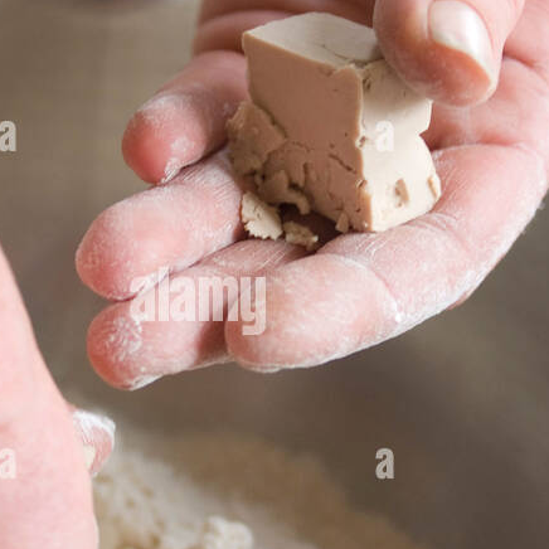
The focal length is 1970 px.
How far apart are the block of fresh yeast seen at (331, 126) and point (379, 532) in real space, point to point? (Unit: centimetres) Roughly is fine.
I get 10 cm.
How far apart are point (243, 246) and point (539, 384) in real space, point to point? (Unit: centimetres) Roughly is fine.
I get 7 cm.
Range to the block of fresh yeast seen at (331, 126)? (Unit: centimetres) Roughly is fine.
The block of fresh yeast seen at (331, 126) sits about 30 cm away.
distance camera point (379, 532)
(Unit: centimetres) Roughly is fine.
Close to 37 cm.
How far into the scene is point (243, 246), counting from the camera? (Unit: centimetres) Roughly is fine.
Maybe 31 cm.
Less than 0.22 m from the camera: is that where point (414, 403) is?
no
